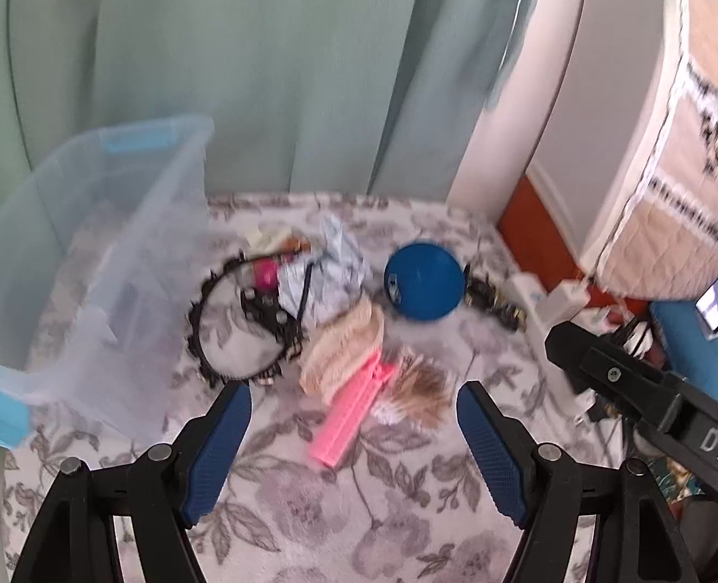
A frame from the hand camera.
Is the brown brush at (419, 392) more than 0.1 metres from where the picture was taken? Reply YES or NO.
YES

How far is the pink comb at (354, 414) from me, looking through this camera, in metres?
0.260

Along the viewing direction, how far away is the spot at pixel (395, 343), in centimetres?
33.6

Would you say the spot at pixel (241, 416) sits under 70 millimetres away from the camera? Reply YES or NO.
NO

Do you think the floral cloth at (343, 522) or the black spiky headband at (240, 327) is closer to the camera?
floral cloth

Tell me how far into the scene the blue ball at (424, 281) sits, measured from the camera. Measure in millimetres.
307

